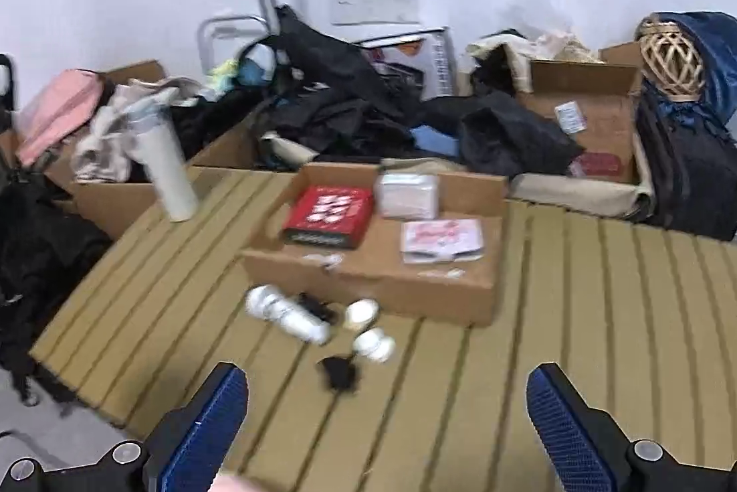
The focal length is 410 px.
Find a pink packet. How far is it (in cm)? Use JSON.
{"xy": [443, 237], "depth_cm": 54.7}
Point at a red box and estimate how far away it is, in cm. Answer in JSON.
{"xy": [329, 215], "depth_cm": 57.6}
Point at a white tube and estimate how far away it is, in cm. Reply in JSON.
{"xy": [287, 313], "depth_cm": 46.2}
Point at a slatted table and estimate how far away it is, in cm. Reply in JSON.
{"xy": [595, 371], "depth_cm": 40.3}
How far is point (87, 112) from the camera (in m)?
1.102
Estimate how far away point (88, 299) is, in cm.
54.5
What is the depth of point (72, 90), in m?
1.068
